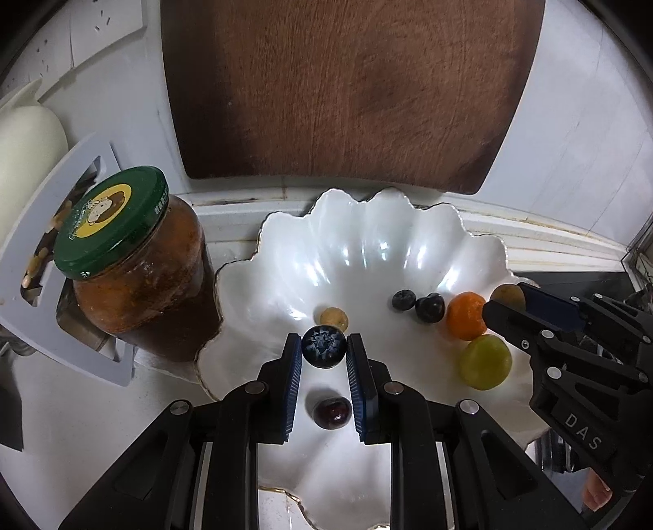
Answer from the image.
Prompt: quick check: the wooden cutting board seen at 351,90 or the orange kumquat seen at 466,315 closer to cam? Answer in a sentence.
Response: Depth-wise, of the wooden cutting board seen at 351,90 and the orange kumquat seen at 466,315, the nearer is the wooden cutting board.

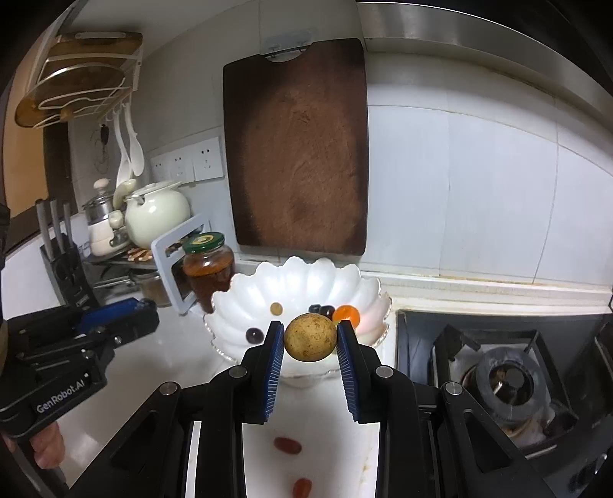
Prompt: quick check: the tan round longan seen at 310,337 or pixel 194,209 closer to cam? Answer in a sentence.
Response: Depth-wise, of the tan round longan seen at 310,337 and pixel 194,209, the nearer is the tan round longan seen at 310,337.

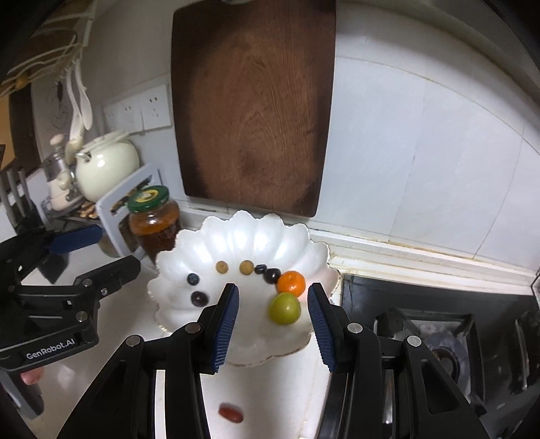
Prompt: quick check: the white shell-shaped plate seen at 236,243 or the dark grape seen at 199,299 closer to cam? Answer in a sentence.
Response: Depth-wise, of the white shell-shaped plate seen at 236,243 and the dark grape seen at 199,299, the nearer is the dark grape.

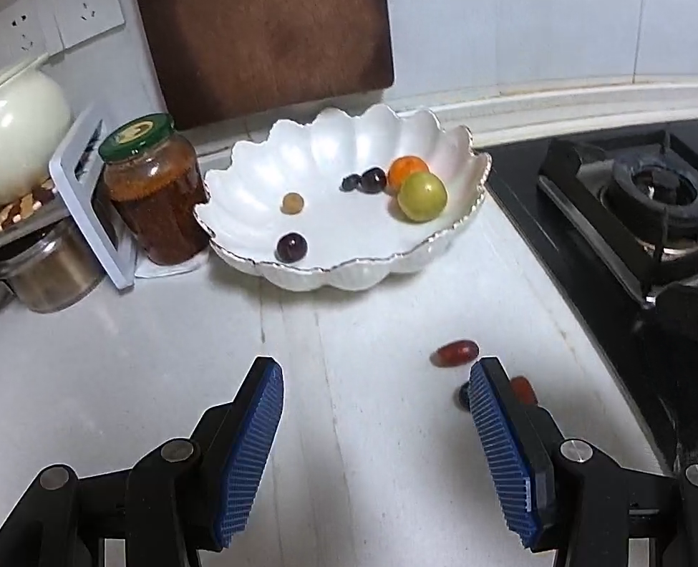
Prompt: quick check: pixel 389,277 or the red fruit seen at 457,354 closer to cam? Answer in a sentence.
Response: Depth-wise, of pixel 389,277 and the red fruit seen at 457,354, the nearer is the red fruit seen at 457,354.

